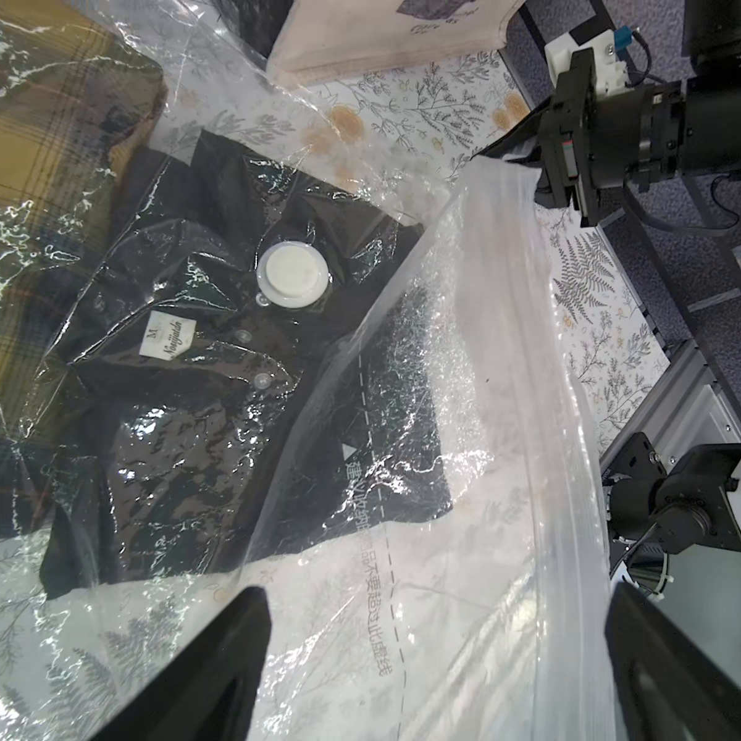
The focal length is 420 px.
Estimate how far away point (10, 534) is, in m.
0.238
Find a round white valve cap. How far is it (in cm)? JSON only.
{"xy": [291, 268], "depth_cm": 33.6}
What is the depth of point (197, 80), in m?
0.349
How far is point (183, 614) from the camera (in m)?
0.270
